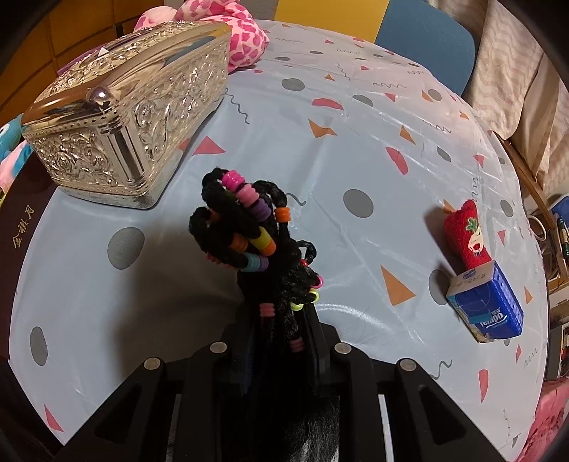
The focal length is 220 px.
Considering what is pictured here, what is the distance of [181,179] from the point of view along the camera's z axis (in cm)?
15.1

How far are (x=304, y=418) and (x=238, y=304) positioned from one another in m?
0.07

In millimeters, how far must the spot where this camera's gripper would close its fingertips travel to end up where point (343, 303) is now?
39

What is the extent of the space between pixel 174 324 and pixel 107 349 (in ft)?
0.17

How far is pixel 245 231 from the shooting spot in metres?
0.08

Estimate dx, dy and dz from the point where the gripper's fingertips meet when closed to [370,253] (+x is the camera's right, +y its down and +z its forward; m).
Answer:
(0.064, -0.033, 0.019)

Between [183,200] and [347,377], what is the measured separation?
0.14 meters

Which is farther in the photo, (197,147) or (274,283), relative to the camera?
(197,147)

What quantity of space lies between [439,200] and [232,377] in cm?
24.6

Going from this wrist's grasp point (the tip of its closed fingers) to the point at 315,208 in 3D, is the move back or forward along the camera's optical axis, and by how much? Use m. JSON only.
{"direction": "forward", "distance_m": 0.028}

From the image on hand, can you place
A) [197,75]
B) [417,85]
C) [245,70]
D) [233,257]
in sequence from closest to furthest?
[233,257], [197,75], [245,70], [417,85]

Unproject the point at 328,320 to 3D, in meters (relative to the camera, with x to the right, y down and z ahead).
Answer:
(0.030, 0.043, 0.125)

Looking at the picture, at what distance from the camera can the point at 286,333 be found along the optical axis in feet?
0.31

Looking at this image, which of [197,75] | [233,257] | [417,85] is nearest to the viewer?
[233,257]

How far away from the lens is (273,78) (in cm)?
23.3

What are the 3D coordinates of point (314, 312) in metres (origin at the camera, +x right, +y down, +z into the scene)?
(0.016, 0.030, 0.098)

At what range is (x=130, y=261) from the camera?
0.12 meters

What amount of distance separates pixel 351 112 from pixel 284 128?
105 mm

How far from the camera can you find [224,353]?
0.233 feet

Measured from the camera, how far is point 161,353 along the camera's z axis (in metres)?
0.10

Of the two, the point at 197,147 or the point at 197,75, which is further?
the point at 197,147

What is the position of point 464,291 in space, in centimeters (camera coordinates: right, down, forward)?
(14.2, 3.3, 12.0)

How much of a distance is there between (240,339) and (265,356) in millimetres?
20

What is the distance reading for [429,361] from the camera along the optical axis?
4.65 inches

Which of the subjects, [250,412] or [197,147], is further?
[197,147]

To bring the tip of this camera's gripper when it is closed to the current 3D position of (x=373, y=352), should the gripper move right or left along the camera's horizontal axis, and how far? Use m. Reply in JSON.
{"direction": "right", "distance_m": 0.058}

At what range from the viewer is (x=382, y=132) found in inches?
8.46
